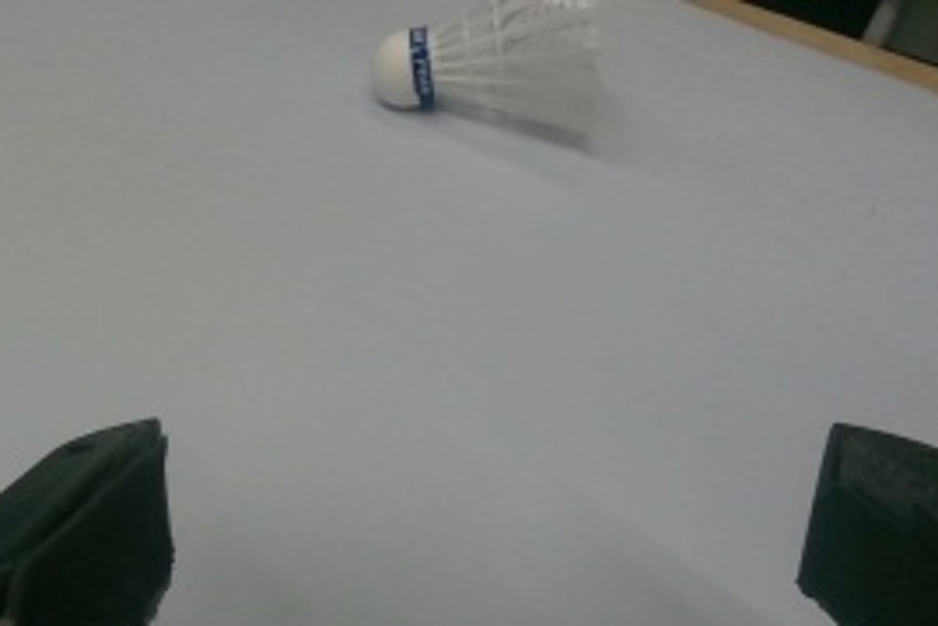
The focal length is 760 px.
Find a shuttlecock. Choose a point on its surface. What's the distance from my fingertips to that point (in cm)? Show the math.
Where the fingertips would meet: pixel (468, 463), depth ≈ 11.2 cm
Shuttlecock: pixel (491, 61), depth ≈ 25.9 cm
Forward = object depth - fingertip depth = 25.9 - 11.2 = 14.7 cm
Right of the fingertips ≈ 2.0 cm
Down from the fingertips ≈ -12.9 cm
Straight-line distance = sqrt(forward^2 + right^2 + down^2) = sqrt(14.7^2 + 2.0^2 + (-12.9)^2) = 19.7 cm
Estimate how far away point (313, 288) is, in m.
0.209
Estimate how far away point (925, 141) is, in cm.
30.3
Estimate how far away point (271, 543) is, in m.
0.155
